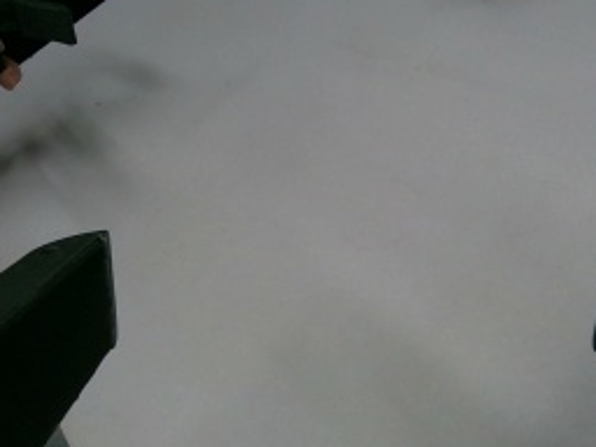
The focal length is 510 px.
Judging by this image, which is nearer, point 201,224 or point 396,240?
point 396,240

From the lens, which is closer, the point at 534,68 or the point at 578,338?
the point at 578,338

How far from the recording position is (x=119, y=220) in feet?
1.02

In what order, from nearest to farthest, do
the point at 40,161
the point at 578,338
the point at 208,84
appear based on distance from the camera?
1. the point at 578,338
2. the point at 208,84
3. the point at 40,161

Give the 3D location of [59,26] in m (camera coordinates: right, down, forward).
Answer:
(-0.157, -0.130, 0.328)

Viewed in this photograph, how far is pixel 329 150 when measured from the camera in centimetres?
27.2

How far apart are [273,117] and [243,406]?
172 millimetres

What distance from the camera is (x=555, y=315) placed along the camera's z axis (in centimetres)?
17.8

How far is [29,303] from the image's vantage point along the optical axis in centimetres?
6.9

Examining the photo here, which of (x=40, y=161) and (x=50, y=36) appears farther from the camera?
(x=40, y=161)

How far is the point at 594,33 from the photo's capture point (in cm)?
24.4

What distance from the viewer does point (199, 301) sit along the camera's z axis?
0.25 m

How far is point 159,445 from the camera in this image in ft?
0.70

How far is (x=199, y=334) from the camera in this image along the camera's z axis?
0.779 feet

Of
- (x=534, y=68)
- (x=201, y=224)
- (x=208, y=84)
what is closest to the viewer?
(x=534, y=68)

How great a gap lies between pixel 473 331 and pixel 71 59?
0.46m

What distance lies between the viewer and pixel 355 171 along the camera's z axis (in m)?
0.26

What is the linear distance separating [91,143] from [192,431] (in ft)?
0.81

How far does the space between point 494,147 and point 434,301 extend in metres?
0.08

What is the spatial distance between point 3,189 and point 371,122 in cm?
29.7

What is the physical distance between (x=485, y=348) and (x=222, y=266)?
13.0cm

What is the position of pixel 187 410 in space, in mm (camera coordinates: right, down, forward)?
(-47, 80, 217)

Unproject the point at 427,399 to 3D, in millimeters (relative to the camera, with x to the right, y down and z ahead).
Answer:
(46, 62, 180)
